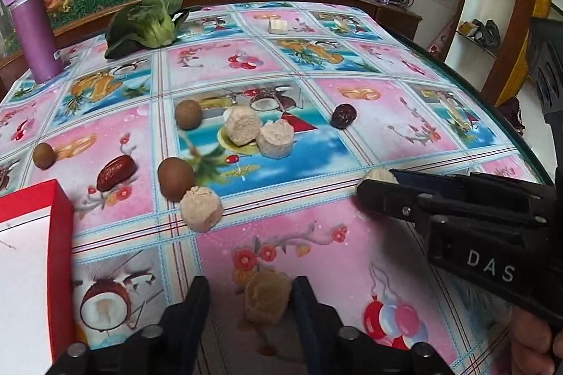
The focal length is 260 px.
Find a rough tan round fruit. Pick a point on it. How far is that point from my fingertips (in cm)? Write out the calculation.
Where the fingertips would meet: pixel (248, 286), depth ≈ 13.1 cm
Rough tan round fruit: pixel (175, 174), depth ≈ 14.3 cm
Ahead = object depth - fingertip depth = 14.3 - 13.1 = 1.2 cm
Right of the fingertips ≈ -4.2 cm
Down from the fingertips ≈ -6.1 cm
Straight-line distance = √(ahead² + right² + down²) = √(1.2² + (-4.2)² + (-6.1)²) = 7.5 cm
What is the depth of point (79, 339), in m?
0.11
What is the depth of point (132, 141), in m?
0.19
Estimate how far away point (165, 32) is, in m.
0.28
